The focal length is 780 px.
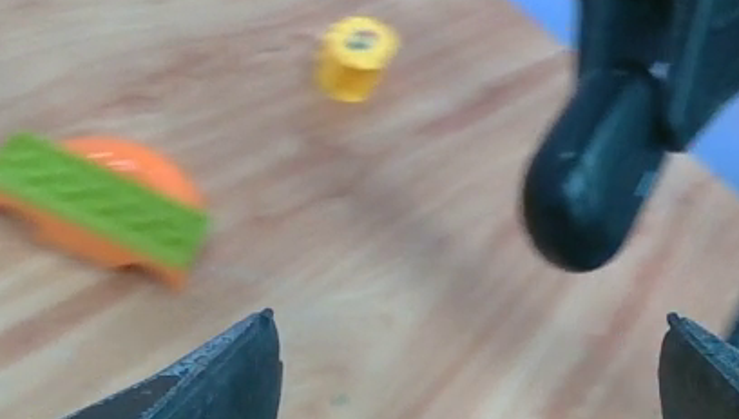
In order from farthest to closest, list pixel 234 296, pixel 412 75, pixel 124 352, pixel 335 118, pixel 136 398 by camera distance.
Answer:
pixel 412 75, pixel 335 118, pixel 234 296, pixel 124 352, pixel 136 398

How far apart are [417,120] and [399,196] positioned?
8.4 centimetres

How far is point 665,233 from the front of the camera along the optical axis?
0.597 meters

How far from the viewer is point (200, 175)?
0.454 m

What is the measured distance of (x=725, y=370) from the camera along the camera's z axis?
4.29 inches

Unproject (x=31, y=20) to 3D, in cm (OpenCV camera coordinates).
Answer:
(-19.2, -10.8, 48.4)

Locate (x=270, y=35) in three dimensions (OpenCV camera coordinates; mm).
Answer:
(-67, -121, 566)

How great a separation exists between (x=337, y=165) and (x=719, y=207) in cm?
36.2

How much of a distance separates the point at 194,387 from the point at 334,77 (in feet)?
1.455

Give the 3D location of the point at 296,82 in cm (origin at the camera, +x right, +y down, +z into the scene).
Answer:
(-4.7, -8.5, 54.2)

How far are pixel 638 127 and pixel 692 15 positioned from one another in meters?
0.036

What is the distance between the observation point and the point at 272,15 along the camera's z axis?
22.96 inches

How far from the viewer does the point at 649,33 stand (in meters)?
0.239

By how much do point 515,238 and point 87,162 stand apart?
269 mm

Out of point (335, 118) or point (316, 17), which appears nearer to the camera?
point (335, 118)

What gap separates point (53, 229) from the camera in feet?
1.234

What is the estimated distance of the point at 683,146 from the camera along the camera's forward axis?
21.1cm

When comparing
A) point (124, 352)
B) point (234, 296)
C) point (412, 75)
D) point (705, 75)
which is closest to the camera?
point (705, 75)

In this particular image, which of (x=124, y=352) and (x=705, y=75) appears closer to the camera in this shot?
(x=705, y=75)

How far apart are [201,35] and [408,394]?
0.911 feet

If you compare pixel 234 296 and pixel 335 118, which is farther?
pixel 335 118

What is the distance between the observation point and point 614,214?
0.196 metres

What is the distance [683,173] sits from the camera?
2.206ft
